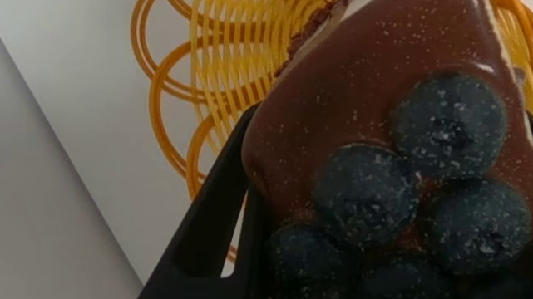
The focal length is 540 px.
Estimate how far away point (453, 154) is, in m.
0.090
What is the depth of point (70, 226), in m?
0.241
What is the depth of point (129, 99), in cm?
24.4
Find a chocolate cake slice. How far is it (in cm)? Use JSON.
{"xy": [392, 162], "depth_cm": 9.3}
